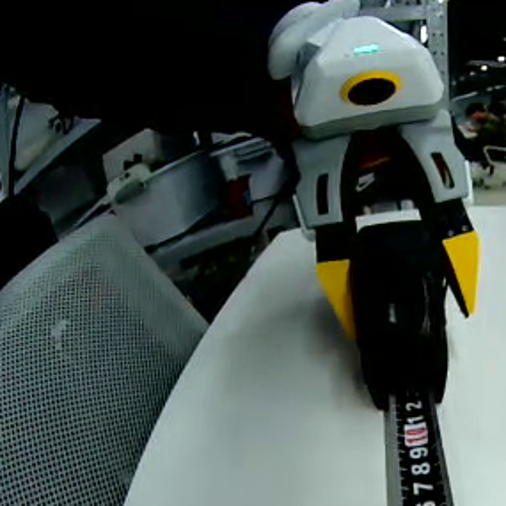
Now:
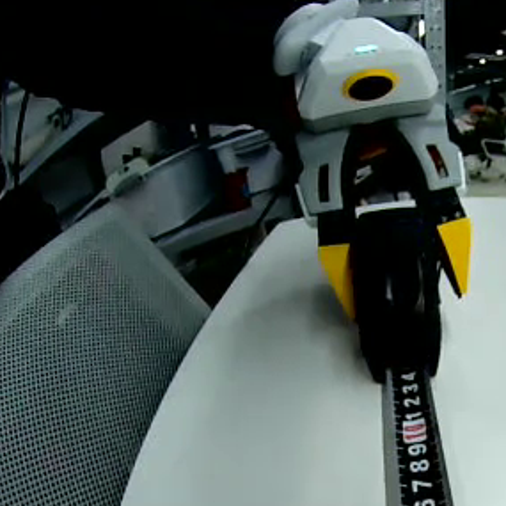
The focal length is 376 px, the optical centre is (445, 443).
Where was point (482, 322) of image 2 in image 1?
[488, 335]
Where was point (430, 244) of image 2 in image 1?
[436, 261]
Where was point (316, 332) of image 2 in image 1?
[317, 349]
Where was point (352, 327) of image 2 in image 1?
[353, 347]
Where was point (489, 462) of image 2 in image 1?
[497, 488]
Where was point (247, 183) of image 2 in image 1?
[249, 191]
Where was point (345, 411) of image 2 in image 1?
[347, 428]
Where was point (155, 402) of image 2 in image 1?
[152, 417]
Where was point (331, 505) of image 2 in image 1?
out of view
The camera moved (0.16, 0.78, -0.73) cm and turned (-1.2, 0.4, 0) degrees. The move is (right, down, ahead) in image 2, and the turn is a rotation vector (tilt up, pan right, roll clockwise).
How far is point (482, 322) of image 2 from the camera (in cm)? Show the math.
Same point in image 1: (488, 335)
Lens distortion: too large to triangulate
Depth by eye ≈ 24.4 cm
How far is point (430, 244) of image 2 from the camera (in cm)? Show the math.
Same point in image 1: (436, 261)
Lens distortion: too large to triangulate
Depth by eye ≈ 18.4 cm
